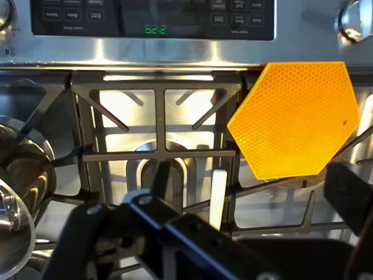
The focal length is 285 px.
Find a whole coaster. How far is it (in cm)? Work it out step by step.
Pixel: (296, 120)
Edge pixels: (226, 125), (359, 113)
Apparent span = sqrt((359 - 226)^2 + (125 - 113)^2) = 134 px
Real span ≈ 18.3 cm
Depth = focal length * real span / apparent span = 285 * 18.3 / 134 = 38.9 cm
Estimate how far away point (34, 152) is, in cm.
36.6
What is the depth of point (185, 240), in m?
0.085
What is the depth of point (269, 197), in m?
0.498
